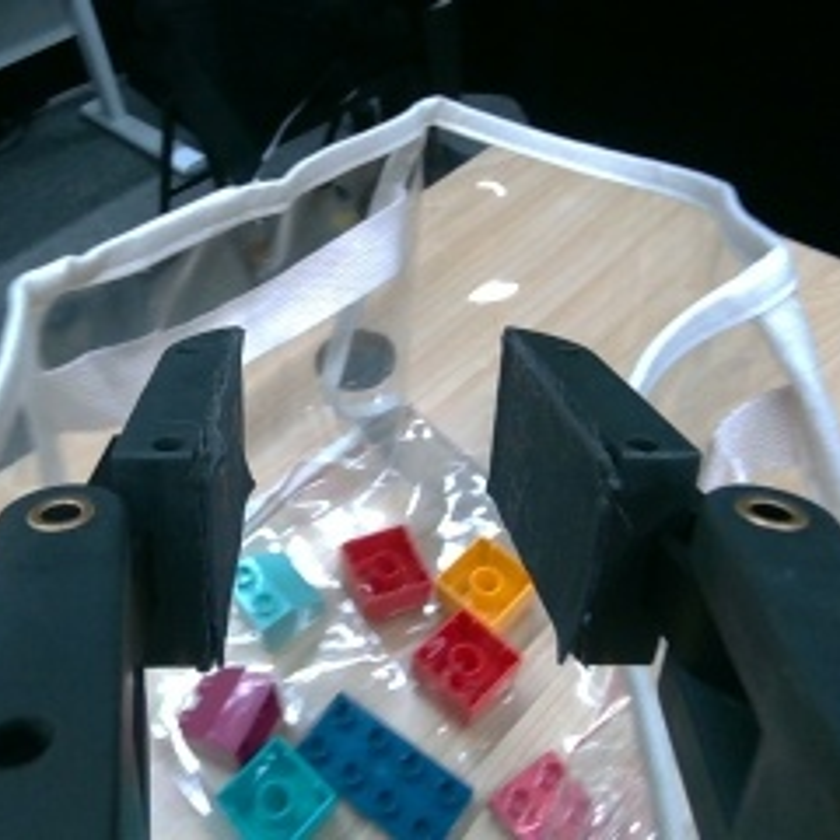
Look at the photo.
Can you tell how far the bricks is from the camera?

13.0 inches.

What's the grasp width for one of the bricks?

1.3 inches.

